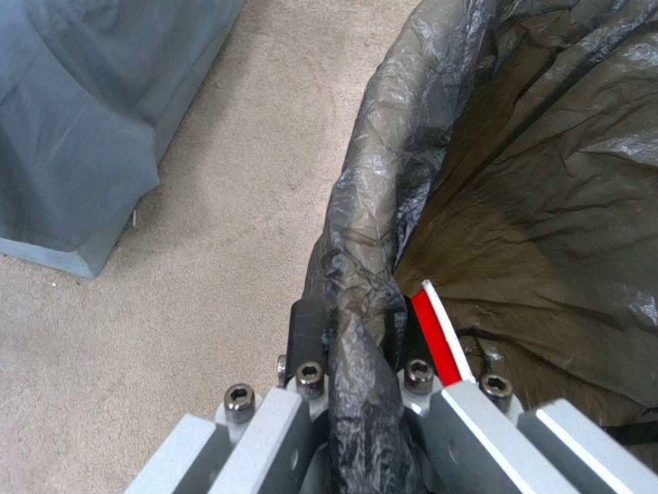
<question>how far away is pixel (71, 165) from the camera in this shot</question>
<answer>37.9 cm</answer>
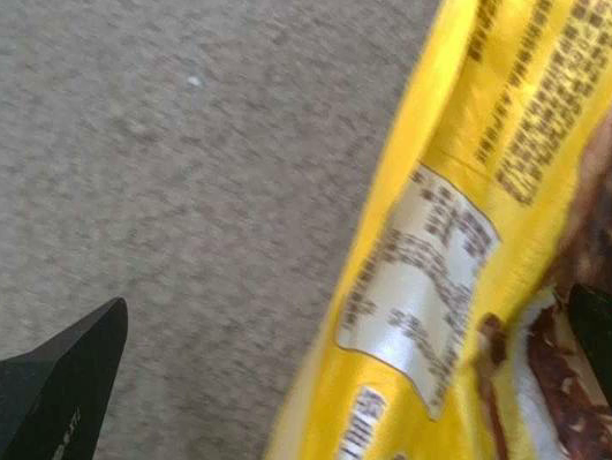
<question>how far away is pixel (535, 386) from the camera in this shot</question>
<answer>11.2 cm</answer>
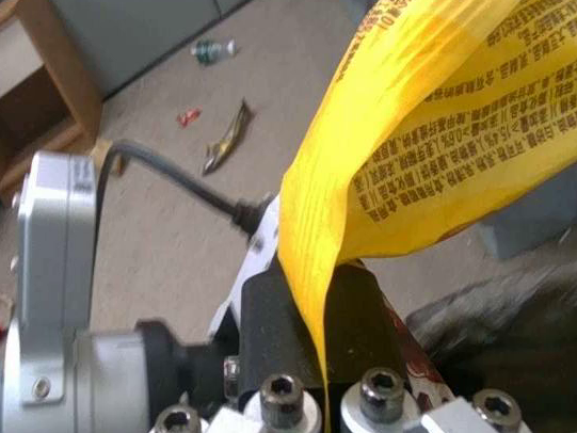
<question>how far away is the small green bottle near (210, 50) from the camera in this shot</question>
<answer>179.9 cm</answer>
